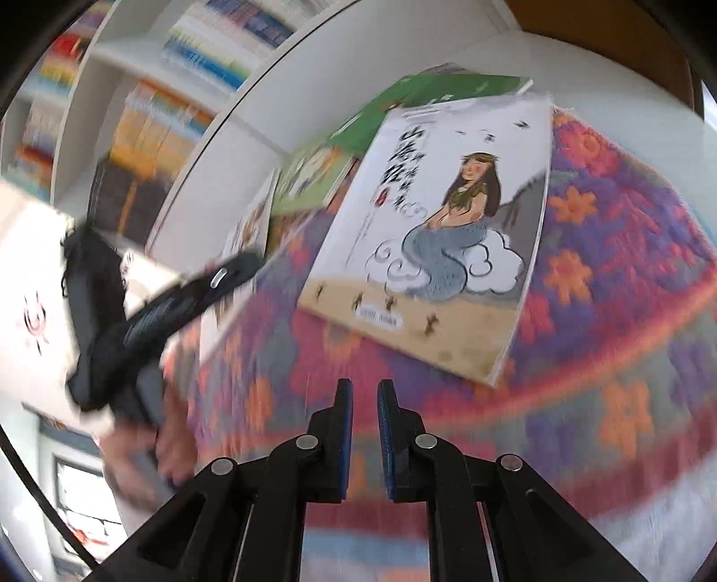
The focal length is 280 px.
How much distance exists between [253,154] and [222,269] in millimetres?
411

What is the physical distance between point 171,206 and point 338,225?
529 millimetres

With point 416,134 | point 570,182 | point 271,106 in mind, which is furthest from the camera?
point 271,106

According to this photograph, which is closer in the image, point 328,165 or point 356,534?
point 356,534

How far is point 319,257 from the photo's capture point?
0.241m

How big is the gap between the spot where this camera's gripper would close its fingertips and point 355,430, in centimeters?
4.3

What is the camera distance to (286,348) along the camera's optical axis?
23.2 cm

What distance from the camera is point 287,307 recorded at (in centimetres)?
25.3

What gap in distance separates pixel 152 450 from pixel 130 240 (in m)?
0.727

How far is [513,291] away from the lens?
12.4 centimetres

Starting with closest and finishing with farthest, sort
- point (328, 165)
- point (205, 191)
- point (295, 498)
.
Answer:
point (295, 498) < point (328, 165) < point (205, 191)

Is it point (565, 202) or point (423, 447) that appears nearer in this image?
point (423, 447)

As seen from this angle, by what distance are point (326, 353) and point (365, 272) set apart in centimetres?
6.4

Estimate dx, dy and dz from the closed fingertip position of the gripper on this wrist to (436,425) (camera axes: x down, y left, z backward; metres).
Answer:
(0.018, -0.036, 0.001)

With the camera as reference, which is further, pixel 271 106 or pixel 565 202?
pixel 271 106

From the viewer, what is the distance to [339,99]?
366 mm

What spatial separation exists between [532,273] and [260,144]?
516mm

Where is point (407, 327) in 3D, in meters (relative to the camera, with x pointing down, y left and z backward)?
(0.005, -0.027, -0.160)

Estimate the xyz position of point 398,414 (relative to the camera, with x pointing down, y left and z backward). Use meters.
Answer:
(0.033, -0.013, -0.091)

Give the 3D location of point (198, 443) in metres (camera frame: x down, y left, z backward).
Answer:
(0.171, 0.222, -0.301)

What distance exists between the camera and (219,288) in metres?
0.164

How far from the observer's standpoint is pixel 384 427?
0.085m

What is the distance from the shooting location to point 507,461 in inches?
2.48

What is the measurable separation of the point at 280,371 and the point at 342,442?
16.4cm

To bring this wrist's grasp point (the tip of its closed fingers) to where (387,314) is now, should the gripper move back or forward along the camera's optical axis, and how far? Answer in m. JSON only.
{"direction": "forward", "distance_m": 0.043}

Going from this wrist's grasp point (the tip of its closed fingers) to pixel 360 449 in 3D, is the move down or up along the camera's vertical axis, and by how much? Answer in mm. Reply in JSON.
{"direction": "down", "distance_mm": 42}

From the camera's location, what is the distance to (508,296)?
0.411 ft
